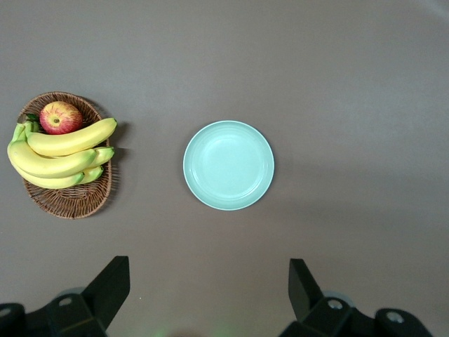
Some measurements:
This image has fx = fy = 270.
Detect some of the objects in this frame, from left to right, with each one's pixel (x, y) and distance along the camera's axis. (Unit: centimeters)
1. yellow banana: [20, 155], 52.3 cm
2. red apple: [57, 117], 53.7 cm
3. yellow banana: [73, 180], 55.3 cm
4. brown wicker basket: [76, 201], 63.3 cm
5. yellow banana: [90, 175], 57.6 cm
6. yellow banana: [92, 135], 53.8 cm
7. yellow banana: [104, 154], 55.9 cm
8. turquoise plate: [228, 165], 61.2 cm

